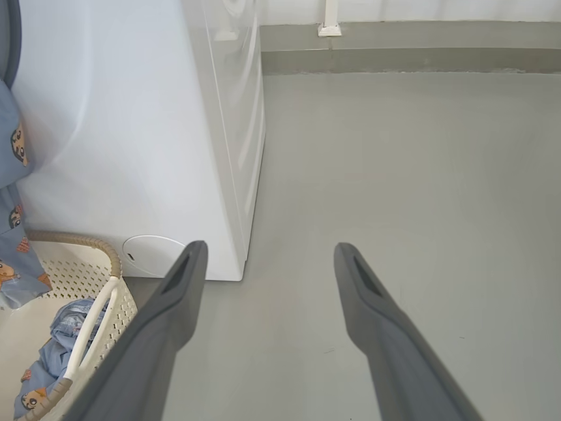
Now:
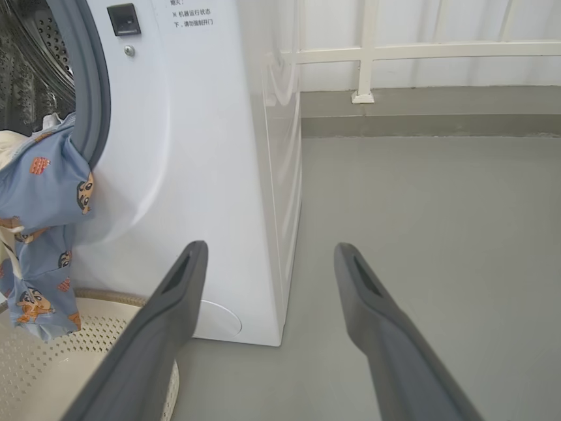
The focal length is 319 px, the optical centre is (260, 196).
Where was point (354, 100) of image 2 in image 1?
[320, 32]
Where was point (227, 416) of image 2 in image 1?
[188, 350]
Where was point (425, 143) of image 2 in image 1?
[392, 79]
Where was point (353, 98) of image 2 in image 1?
[320, 31]
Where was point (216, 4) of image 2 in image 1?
out of view
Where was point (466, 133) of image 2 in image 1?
[432, 69]
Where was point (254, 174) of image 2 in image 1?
[192, 86]
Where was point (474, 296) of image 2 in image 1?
[431, 226]
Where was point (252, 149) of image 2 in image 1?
[186, 53]
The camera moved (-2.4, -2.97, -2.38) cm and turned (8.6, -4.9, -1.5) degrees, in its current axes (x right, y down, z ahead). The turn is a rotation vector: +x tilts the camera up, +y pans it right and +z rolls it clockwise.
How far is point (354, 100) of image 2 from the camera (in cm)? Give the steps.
In image 1: (320, 32)
Lens distortion: small
With the camera's turn undone = (320, 32) rotated by (-8.6, 4.9, 1.5) degrees = (348, 88)
Disparity in y = 88 - 100 = -12 px
Pixels from centre = 88 - 196 = -108 px
Depth = (focal length * move down - pixels from centre * move ahead) / disparity = (319 * (-2.97) - (-108) * (-2.38)) / (-12) = (-947.43 - 257.04) / (-12) = -1204.47 / (-12) = 100.4 cm
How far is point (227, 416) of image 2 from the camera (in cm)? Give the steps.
In image 1: (188, 350)
Lens distortion: small
With the camera's turn undone = (188, 350) rotated by (-8.6, 4.9, 1.5) degrees = (206, 409)
Disparity in x = 206 - 227 = -21 px
Pixels from centre = 206 - 260 = -54 px
Depth = (focal length * move right - pixels from centre * move ahead) / disparity = (319 * (-2.4) - (-54) * (-2.38)) / (-21) = (-765.6 - 128.52) / (-21) = -894.12 / (-21) = 42.6 cm
